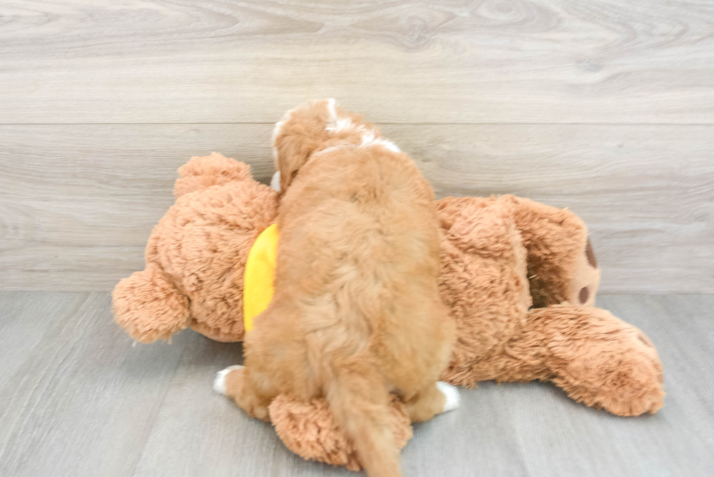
the plush toy - width:
27.1 cm
distance from camera to the plush toy:
58.4 cm
true length of the plush toy:
50.0 cm
